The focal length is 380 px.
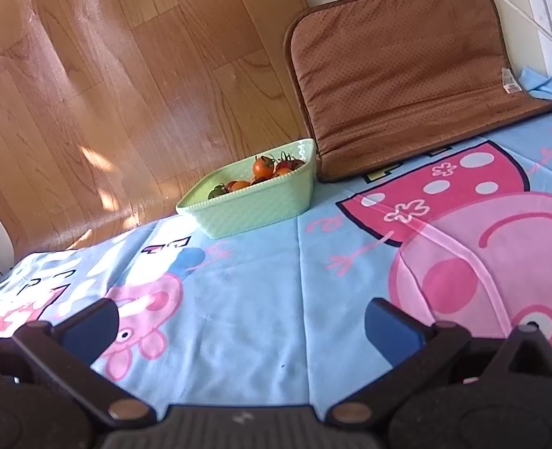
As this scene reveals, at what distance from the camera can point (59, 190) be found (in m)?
0.661

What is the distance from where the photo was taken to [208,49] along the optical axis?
0.527 meters

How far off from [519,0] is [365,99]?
37.1 cm

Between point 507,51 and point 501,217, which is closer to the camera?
point 501,217

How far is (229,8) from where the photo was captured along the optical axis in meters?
0.492

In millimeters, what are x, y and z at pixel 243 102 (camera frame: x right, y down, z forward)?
(-51, -196, 583)

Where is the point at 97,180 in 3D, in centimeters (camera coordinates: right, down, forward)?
(-33.4, -8.1, 65.0)

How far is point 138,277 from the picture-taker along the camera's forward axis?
43.3 centimetres

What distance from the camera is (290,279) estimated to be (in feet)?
1.041

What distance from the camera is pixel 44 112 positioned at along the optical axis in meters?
0.582

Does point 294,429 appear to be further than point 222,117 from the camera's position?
No

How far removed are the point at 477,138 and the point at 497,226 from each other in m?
0.205

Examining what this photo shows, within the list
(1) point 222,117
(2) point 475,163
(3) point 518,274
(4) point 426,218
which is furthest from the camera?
(1) point 222,117

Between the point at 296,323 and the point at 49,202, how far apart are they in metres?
0.638

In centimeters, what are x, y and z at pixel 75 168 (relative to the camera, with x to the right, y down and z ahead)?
(-37.9, -10.5, 63.8)

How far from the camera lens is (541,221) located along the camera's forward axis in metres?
0.241

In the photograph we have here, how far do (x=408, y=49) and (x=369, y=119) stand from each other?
13.0cm

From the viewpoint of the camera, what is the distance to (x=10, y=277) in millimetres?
635

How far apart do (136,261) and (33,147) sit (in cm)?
37.3

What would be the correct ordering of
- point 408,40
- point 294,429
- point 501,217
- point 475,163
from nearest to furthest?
1. point 294,429
2. point 501,217
3. point 475,163
4. point 408,40

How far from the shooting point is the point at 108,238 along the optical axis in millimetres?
642

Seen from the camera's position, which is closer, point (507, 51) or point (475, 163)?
point (475, 163)

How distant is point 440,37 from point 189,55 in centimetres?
40.0
